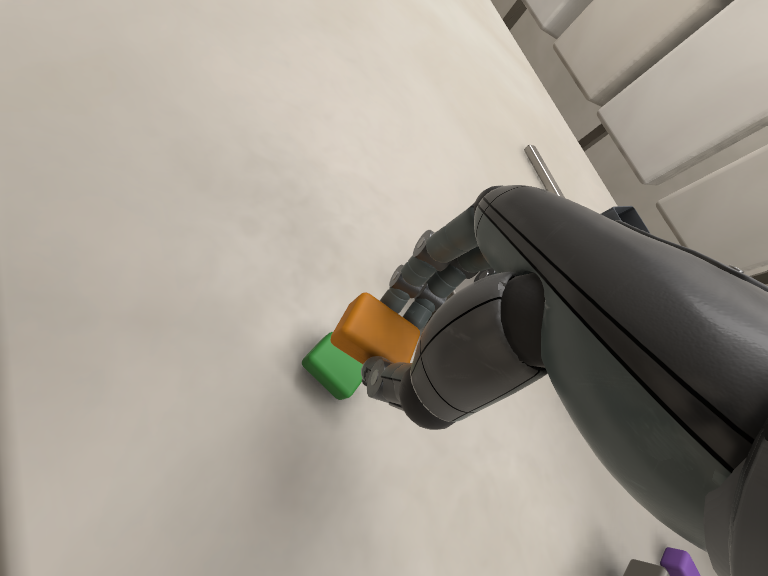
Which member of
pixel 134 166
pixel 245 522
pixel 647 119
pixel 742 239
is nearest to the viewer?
pixel 245 522

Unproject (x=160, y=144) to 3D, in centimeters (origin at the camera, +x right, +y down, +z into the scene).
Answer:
(-20.5, -13.1, 28.8)

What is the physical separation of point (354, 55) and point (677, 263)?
594 millimetres

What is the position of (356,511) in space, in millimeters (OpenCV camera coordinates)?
(-22, 178, 251)

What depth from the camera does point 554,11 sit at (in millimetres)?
1250

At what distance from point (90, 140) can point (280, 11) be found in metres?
0.357

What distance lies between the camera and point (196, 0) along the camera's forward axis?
0.383 metres

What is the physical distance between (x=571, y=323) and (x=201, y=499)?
0.820ft

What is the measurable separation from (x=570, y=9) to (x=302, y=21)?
1.364 m

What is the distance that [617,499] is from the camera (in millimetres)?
412

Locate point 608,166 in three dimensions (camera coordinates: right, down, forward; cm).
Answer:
(176.4, -95.5, 247.5)

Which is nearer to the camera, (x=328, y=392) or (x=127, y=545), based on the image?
(x=127, y=545)

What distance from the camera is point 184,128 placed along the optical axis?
1.007 feet

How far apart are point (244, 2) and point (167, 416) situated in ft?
1.709

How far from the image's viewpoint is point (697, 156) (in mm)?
1024

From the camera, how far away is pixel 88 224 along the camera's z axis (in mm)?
236

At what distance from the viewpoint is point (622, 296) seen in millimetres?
62

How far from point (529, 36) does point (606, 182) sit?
1.482 metres

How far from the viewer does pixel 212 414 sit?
22.8 centimetres

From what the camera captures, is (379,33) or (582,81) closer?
(379,33)

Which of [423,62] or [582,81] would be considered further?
[582,81]

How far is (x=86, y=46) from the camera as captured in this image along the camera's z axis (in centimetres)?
29.0

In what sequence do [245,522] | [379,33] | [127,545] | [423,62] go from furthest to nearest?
[423,62], [379,33], [245,522], [127,545]
